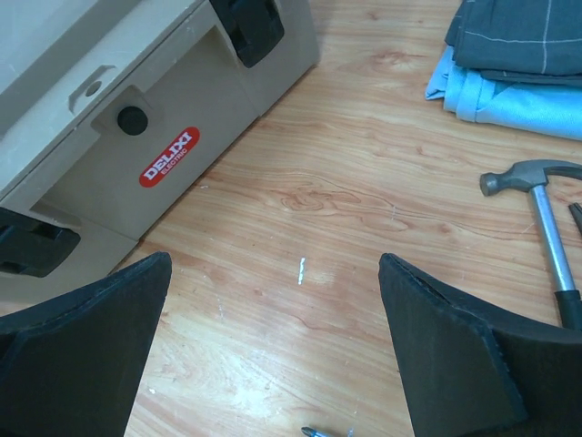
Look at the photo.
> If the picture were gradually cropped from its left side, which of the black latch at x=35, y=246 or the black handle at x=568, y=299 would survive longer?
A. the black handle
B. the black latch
A
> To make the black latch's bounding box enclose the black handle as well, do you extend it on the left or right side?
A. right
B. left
A
